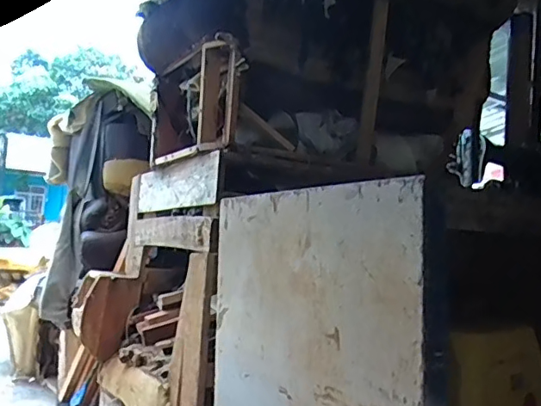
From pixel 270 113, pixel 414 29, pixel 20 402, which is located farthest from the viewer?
pixel 20 402

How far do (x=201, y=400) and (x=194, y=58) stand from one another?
0.948 m

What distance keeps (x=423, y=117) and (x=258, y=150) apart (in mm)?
666

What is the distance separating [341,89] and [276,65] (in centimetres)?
25.7

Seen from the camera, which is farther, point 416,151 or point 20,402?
point 20,402

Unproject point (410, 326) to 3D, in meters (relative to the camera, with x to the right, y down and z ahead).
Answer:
(0.201, 0.177, 0.748)

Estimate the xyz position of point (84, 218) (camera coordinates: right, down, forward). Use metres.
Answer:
(-0.759, 0.062, 2.134)

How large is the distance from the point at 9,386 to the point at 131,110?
4.495 feet

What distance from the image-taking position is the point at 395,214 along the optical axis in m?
0.786

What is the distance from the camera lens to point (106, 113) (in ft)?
7.078

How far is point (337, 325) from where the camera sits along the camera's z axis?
0.870m

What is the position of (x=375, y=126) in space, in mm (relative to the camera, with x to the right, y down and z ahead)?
(339, -250, 1691)

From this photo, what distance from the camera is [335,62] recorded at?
5.282ft

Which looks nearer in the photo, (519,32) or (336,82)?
(336,82)

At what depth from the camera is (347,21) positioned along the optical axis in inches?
61.15

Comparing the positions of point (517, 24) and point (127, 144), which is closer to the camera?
point (517, 24)

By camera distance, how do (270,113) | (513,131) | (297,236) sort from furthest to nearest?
1. (513,131)
2. (270,113)
3. (297,236)

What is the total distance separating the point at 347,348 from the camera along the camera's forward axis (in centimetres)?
84.6

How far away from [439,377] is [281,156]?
2.661 feet

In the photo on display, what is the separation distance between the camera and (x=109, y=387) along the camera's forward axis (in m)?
1.722

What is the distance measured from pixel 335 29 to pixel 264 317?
3.015 feet

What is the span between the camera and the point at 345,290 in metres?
0.865

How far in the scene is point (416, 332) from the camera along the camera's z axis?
0.738 meters
